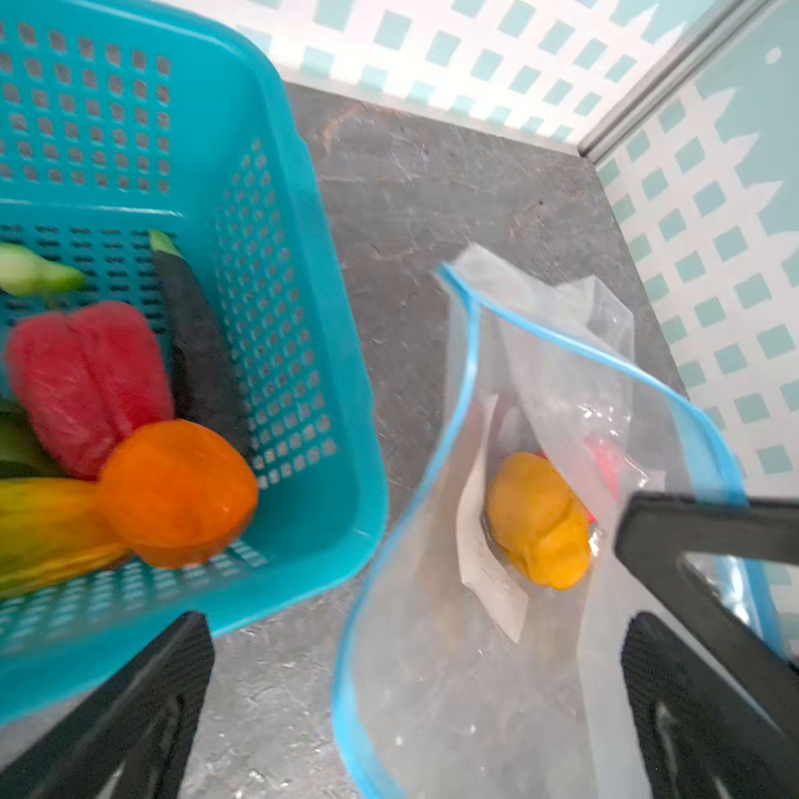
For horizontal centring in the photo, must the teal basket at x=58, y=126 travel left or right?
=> right
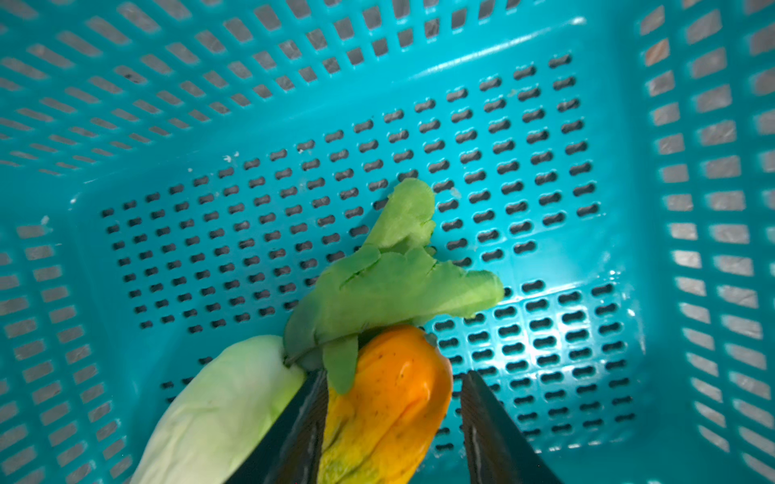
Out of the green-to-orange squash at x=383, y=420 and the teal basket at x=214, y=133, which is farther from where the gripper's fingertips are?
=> the teal basket
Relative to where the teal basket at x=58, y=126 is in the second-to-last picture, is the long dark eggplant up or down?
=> down
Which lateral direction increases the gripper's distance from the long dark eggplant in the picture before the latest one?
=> right
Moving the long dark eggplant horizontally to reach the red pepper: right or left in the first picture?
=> left
